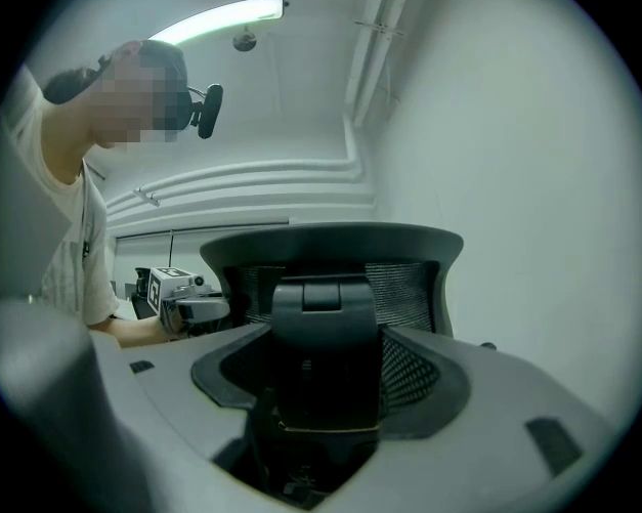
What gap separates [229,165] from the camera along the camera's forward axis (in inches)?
42.49

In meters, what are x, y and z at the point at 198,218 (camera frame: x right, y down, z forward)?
(-1.482, -0.449, 1.552)

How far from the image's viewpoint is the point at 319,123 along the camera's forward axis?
1.76m

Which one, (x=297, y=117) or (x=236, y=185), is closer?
(x=236, y=185)

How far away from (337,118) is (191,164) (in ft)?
7.01

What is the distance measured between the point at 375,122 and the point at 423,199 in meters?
1.41

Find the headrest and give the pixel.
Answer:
(329, 260)

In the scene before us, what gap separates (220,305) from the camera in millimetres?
158

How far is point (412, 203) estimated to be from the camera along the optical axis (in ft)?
3.72

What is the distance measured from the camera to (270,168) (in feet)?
3.66

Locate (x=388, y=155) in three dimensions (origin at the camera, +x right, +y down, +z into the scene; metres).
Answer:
(0.723, -1.082, 1.394)

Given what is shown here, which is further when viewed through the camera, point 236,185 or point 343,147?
point 343,147

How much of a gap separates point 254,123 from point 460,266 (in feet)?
9.17

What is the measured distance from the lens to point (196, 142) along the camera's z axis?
1606 mm

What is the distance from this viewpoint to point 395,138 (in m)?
1.21

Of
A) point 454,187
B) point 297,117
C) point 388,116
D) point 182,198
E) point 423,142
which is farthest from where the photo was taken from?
point 297,117

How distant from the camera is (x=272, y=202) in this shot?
64.20 inches

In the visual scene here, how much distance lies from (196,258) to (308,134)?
2195 millimetres
